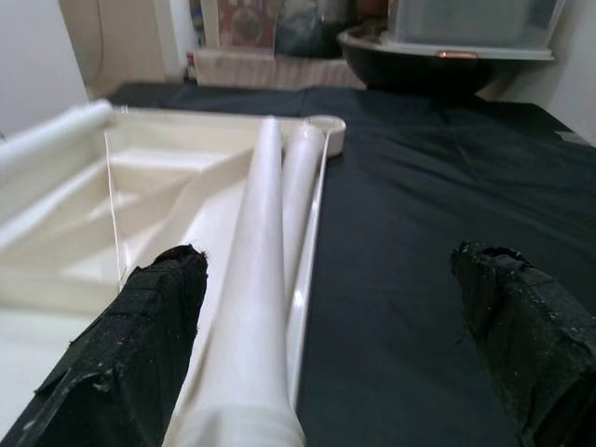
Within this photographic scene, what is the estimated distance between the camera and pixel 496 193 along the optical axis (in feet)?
1.33

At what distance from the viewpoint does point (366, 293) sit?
272mm

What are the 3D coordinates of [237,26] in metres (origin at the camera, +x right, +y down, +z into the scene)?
(-0.170, -0.526, 1.012)

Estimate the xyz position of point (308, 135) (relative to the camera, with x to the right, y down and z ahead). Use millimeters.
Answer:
(10, -96, 425)

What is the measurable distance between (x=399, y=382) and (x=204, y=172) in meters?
0.26

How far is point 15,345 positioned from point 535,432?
27.5 centimetres

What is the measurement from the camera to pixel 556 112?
643 mm

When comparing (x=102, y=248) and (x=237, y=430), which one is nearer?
(x=237, y=430)

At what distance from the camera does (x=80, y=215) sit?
349 millimetres

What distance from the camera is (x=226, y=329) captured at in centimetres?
17.0

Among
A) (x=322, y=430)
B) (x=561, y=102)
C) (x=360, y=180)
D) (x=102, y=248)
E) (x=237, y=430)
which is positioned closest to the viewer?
(x=237, y=430)

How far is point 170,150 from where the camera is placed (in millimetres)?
467

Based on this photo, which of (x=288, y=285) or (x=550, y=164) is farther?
(x=550, y=164)

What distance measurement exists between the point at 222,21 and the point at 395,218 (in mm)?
902

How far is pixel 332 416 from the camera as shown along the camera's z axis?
19.6 centimetres

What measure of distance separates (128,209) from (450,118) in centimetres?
51.6

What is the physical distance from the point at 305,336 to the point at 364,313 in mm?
46

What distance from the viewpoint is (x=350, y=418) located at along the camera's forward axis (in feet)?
0.64

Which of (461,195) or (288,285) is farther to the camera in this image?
(461,195)

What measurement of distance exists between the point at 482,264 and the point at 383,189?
1.065 ft

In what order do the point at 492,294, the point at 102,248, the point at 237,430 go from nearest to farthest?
the point at 492,294
the point at 237,430
the point at 102,248

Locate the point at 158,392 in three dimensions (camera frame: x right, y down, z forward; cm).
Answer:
(-2.8, 3.4, 7.3)

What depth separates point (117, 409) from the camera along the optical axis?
62 millimetres
